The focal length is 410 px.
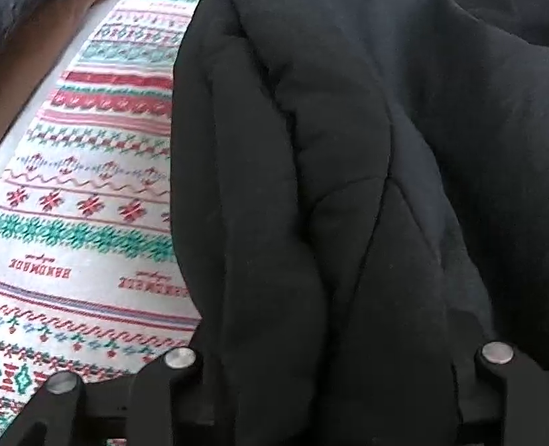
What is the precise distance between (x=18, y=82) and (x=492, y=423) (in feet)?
1.13

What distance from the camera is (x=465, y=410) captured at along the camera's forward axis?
2.66 inches

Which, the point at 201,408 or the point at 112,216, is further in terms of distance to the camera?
the point at 112,216

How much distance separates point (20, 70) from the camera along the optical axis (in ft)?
0.86

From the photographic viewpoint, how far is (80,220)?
232 mm

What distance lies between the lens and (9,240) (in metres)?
0.21

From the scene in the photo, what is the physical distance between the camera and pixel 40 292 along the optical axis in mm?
203

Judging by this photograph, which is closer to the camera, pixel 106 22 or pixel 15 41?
pixel 15 41

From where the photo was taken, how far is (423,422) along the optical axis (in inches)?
2.59

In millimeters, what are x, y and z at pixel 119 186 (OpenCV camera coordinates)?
(-100, -21, 250)

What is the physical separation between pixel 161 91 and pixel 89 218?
12.2 cm

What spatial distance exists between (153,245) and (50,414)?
17.3 cm

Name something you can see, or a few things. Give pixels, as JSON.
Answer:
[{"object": "large black padded jacket", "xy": [419, 130]}]

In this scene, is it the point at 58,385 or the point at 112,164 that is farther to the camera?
the point at 112,164

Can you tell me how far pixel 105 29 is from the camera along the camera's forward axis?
33.4 centimetres

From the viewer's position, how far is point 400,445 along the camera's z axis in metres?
0.07

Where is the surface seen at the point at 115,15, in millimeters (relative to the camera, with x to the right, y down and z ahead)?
(-165, -198, 347)

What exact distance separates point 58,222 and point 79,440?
0.634 feet
